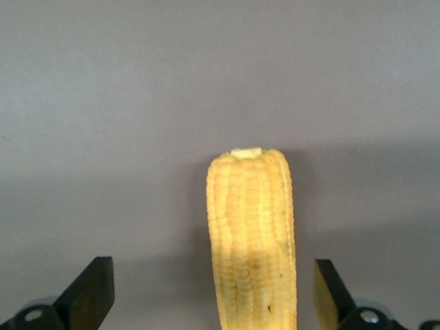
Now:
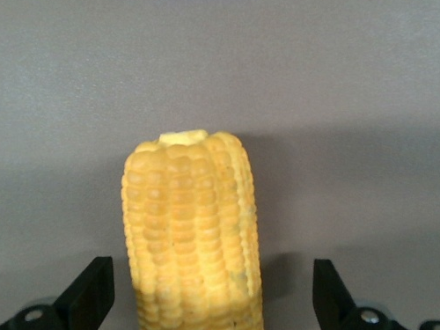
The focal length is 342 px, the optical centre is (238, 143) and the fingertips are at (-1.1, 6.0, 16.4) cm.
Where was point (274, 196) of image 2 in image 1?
[302, 193]
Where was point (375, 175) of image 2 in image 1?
[375, 180]
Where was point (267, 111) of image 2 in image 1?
[300, 133]
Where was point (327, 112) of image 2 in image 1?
[341, 135]
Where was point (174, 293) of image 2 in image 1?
[244, 252]
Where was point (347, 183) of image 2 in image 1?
[354, 185]
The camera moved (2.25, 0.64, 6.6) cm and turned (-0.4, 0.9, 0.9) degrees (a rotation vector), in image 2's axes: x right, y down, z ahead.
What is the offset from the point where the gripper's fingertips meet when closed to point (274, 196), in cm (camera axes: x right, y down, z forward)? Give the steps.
Same point in image 1: (302, 193)
Lens distortion: small
With the camera's turn undone = (302, 193) rotated by (0.4, -0.9, -0.9) degrees = (297, 189)
Parallax in x = 297 − 274 = 23 px
Pixels from centre = 297 − 238 = 59 px
Depth = (focal length × move right − pixels from centre × move ahead) ÷ parallax = (342 × 2.25 − 59 × 6.6) ÷ 23 = (769.5 − 389.4) ÷ 23 = 380.1 ÷ 23 = 16.5 cm
Right of the camera = (x − centre x) × depth ÷ focal length = (274 − 238) × 16.5 ÷ 342 = 1.7 cm
Down from the camera = (y − centre y) × depth ÷ focal length = (196 − 143) × 16.5 ÷ 342 = 2.6 cm
From the fingertips = (right, down, depth) − fingertips = (1.7, 2.6, 16.5) − (-1.1, 6.0, 16.4) = (2.8, -3.4, 0.1) cm
Between the fingers? no
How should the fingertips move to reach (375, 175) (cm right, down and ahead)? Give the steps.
Same point in image 1: (375, 180)
Lens distortion: small
With the camera's turn undone = (375, 180) rotated by (0.4, -0.9, -0.9) degrees = (369, 175)
Parallax in x = 369 − 375 = -6 px, too small to triangulate
Depth by eye ≈ 15.6 cm
Right of the camera = (x − centre x) × depth ÷ focal length = (375 − 238) × 15.6 ÷ 342 = 6.2 cm
Down from the camera = (y − centre y) × depth ÷ focal length = (175 − 143) × 15.6 ÷ 342 = 1.5 cm
From the fingertips = (right, down, depth) − fingertips = (6.2, 1.5, 15.6) − (-1.1, 6.0, 16.4) = (7.3, -4.5, -0.8) cm
Between the fingers? no
